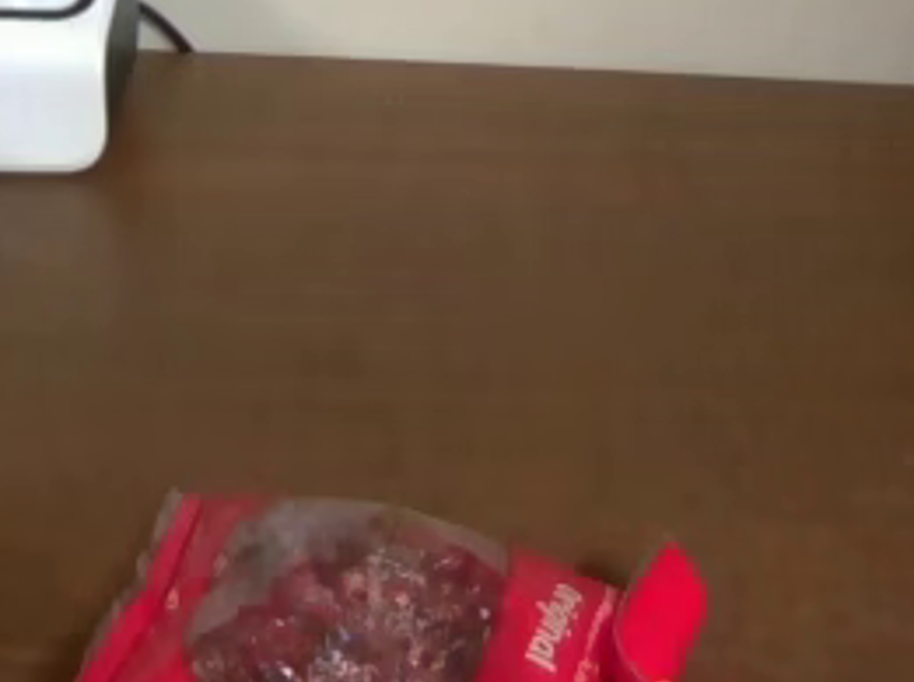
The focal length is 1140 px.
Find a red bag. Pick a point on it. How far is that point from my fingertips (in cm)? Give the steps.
Where the fingertips would meet: pixel (449, 612), depth ≈ 9.5 cm
Red bag: pixel (341, 676), depth ≈ 24.6 cm
Forward = object depth - fingertip depth = 24.6 - 9.5 = 15.1 cm
Right of the fingertips ≈ -2.4 cm
Down from the fingertips ≈ 7.0 cm
Total distance = √(forward² + right² + down²) = √(15.1² + (-2.4)² + 7.0²) = 16.8 cm
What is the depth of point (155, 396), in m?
0.37
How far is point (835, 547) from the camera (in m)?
0.33
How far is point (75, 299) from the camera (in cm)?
41.8
